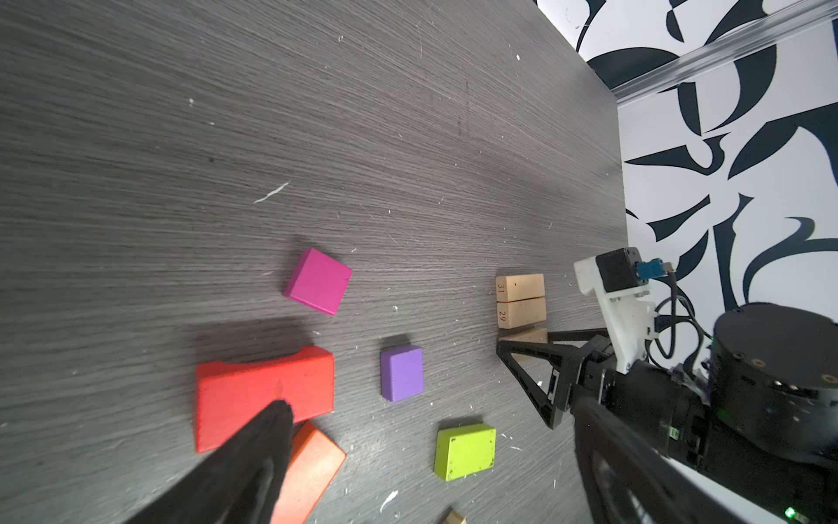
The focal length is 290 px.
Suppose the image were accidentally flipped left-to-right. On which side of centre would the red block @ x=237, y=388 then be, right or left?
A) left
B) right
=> B)
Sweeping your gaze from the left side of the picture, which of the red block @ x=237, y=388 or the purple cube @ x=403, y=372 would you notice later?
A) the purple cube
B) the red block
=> A)
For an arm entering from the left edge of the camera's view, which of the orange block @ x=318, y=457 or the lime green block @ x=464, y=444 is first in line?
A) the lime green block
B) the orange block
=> B)
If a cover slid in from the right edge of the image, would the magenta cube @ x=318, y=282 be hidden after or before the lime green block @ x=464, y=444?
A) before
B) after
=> B)
